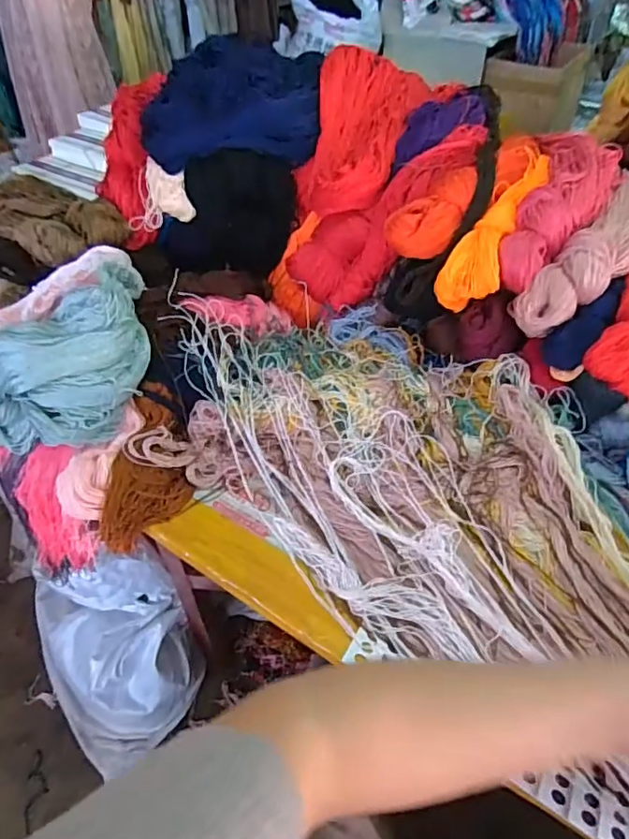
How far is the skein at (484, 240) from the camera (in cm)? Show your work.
Endpoints: (544, 154), (449, 311)
Physical span ~ 22.3 cm
Apparent span = sqrt((544 - 449)**2 + (311 - 154)**2) = 184 px
Focal length ~ 540 px
Depth = focal length * physical span / apparent span = 540 * 22.3 / 184 = 65.4 cm
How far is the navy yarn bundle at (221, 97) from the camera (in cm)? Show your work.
Endpoints: (142, 112), (318, 112)
Physical span ~ 26.7 cm
Apparent span = 318 - 142 = 176 px
Depth = focal length * physical span / apparent span = 540 * 26.7 / 176 = 81.9 cm
